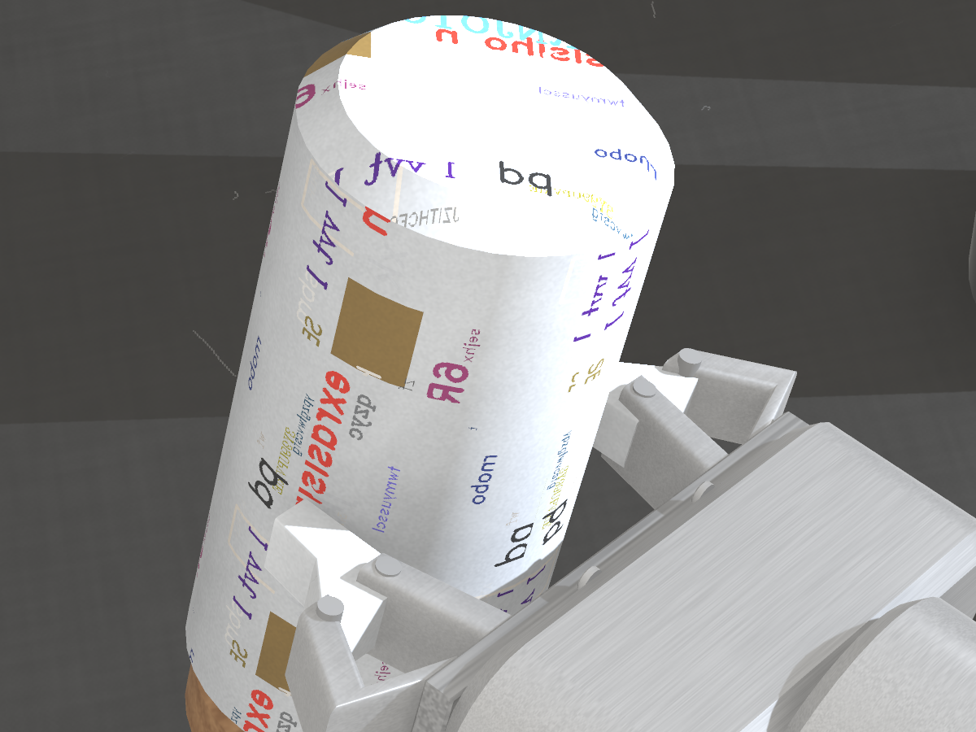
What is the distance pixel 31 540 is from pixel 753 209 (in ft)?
0.847

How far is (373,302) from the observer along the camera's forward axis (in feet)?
1.625

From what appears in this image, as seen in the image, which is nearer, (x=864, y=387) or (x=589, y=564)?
(x=589, y=564)

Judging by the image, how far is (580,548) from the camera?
916mm

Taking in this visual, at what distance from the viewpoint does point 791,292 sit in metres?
0.974

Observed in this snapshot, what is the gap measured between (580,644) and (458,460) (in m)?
0.041

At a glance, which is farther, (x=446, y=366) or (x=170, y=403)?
(x=170, y=403)

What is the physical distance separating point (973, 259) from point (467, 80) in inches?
18.92

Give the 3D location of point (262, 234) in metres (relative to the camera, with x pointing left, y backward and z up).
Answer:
(0.074, -0.995, 0.043)

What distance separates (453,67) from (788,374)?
104mm

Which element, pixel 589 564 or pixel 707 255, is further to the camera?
pixel 707 255

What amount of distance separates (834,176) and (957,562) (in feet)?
1.584

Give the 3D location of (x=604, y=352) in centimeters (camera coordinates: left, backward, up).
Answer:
(-2.0, -51.4, 0.2)

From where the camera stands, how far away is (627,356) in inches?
37.80

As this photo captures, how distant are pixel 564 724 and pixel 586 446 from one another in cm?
6.8

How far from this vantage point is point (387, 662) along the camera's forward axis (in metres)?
0.518

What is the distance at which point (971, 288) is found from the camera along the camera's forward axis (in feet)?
3.188

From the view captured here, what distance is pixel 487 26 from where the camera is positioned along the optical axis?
524 millimetres

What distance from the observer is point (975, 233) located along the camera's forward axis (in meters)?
0.957

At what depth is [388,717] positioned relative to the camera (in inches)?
19.48

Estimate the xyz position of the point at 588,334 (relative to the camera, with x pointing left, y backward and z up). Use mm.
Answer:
(-17, -505, 5)
